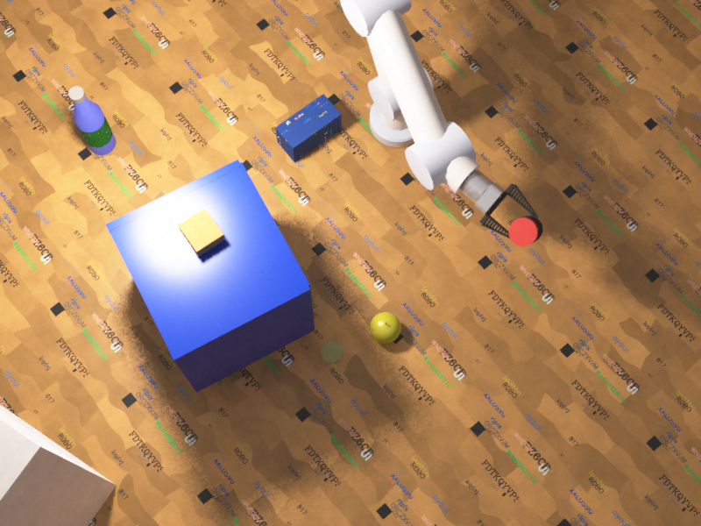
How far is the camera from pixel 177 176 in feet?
7.29

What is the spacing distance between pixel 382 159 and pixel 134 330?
2.101ft

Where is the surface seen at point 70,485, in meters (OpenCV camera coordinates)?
(-0.475, 0.377, 1.747)

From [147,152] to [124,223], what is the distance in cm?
40.2

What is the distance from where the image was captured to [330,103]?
7.199 ft

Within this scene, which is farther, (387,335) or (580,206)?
(580,206)

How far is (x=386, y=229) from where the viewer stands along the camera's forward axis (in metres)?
2.19

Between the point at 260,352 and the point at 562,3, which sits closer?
the point at 260,352

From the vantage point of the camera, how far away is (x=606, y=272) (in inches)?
85.04

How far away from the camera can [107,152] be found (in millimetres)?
2232

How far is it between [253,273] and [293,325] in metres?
0.20

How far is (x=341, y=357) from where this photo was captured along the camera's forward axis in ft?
6.85

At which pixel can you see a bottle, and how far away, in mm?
(526, 231), 1879 mm

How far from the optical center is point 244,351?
1.98 meters

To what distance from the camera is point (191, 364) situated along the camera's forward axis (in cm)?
187.5

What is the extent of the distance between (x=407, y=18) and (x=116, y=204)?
77.5 cm

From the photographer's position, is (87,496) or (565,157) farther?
(565,157)

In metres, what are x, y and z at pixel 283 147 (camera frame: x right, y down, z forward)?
(-0.145, -0.250, 2.231)
